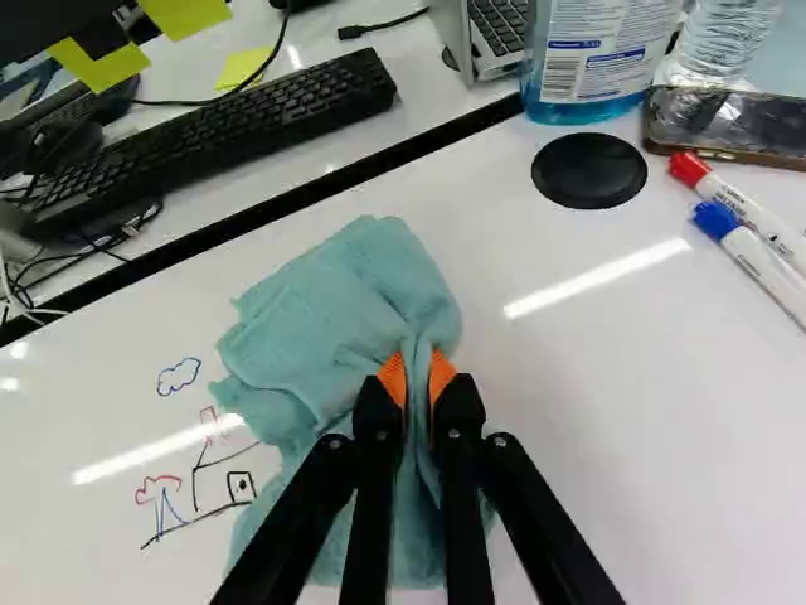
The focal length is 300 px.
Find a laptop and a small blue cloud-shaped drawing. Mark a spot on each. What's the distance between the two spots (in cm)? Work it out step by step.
Laptop: pixel (482, 32), depth ≈ 32.8 cm
Small blue cloud-shaped drawing: pixel (178, 377), depth ≈ 24.7 cm
Offset across the image ≈ 45.6 cm
Depth offset = 32.8 - 24.7 = 8.1 cm
Straight-line distance = sqrt(offset across the image^2 + depth offset^2) = sqrt(45.6^2 + 8.1^2) = 46.3 cm
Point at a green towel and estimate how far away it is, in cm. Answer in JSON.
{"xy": [365, 296], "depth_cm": 21.7}
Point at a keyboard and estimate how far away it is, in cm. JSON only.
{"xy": [283, 112], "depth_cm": 32.0}
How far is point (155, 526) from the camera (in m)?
0.201
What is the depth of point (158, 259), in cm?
31.2
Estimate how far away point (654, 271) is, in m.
0.211
